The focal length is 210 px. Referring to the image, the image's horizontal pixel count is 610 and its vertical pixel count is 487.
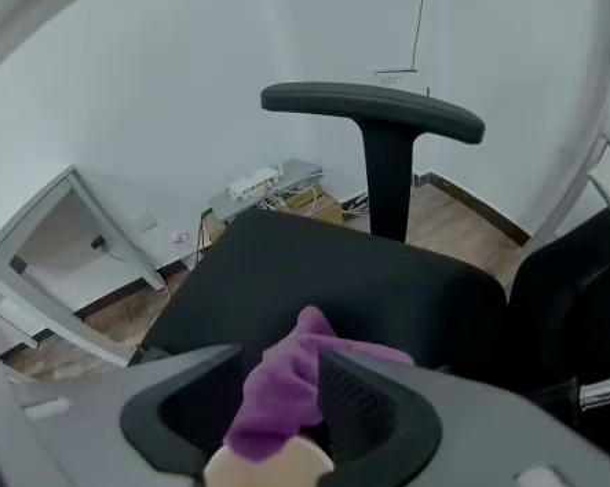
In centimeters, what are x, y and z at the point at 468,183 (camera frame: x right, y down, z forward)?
(86.3, -31.0, 93.3)

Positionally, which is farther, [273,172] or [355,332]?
[273,172]

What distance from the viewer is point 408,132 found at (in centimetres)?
19.7

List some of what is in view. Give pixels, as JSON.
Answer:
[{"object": "purple cloth", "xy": [280, 402]}]

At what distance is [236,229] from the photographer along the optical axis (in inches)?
12.29

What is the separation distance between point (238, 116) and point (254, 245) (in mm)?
672

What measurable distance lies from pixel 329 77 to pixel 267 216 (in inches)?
29.87

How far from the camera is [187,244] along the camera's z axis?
806 millimetres

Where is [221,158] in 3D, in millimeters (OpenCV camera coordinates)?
(-338, -350, 769)

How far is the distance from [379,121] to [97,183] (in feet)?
3.270

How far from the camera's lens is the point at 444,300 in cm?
21.6

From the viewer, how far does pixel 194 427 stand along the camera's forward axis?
0.058m

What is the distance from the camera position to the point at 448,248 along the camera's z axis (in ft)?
2.765

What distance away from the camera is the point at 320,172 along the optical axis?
770 millimetres

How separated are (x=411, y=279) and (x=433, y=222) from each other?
89.6cm

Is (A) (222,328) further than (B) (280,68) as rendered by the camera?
No

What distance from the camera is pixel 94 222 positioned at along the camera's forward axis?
0.650 meters

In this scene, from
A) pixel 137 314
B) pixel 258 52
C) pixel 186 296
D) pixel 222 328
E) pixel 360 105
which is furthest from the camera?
pixel 137 314
